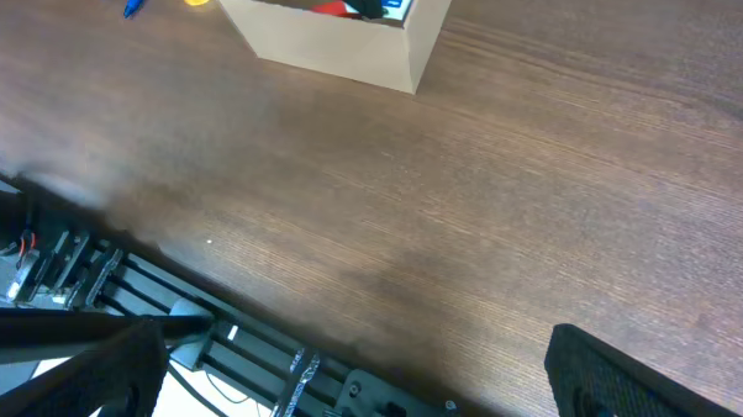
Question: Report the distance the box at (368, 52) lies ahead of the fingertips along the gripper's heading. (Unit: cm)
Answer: 32.3 cm

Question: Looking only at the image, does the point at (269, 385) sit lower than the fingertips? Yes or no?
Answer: yes

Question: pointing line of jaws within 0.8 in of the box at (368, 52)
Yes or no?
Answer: no

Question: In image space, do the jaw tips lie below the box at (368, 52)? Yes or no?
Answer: yes

